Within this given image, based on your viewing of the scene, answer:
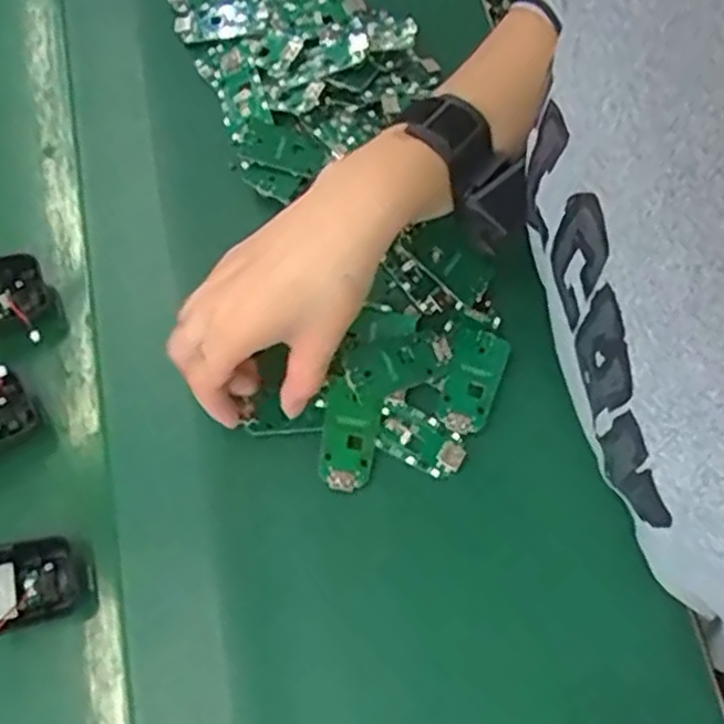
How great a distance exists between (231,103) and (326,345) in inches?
8.54

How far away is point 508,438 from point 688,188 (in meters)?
0.223

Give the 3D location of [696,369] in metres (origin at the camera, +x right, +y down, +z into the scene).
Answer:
(0.108, 0.002, 0.247)

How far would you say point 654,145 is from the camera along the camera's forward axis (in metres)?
0.257

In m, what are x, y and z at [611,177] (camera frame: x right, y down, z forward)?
(0.092, -0.068, 0.284)

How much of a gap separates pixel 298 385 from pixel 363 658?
0.492 feet

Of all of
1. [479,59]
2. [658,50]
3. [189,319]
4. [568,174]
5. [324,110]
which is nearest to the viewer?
[658,50]

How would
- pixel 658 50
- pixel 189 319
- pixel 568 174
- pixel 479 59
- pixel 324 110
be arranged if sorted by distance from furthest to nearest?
pixel 324 110 → pixel 479 59 → pixel 189 319 → pixel 568 174 → pixel 658 50

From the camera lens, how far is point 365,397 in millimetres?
436

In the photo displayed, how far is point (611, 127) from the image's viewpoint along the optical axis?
281mm

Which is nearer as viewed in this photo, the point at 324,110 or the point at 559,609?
the point at 559,609

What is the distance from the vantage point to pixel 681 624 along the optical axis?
405 mm

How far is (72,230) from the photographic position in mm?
498

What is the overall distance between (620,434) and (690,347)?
0.059m

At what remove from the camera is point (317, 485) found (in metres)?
0.437

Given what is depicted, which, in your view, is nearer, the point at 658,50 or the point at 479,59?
the point at 658,50

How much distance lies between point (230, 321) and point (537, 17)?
0.807 feet

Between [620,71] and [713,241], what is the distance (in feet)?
0.265

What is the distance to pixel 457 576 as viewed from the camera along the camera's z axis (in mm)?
423

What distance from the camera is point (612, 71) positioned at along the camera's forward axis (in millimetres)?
277

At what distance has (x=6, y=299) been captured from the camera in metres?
0.461

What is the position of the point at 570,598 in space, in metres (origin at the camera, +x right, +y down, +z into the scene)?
(0.113, 0.128, 0.416)

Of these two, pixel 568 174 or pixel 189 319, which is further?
pixel 189 319
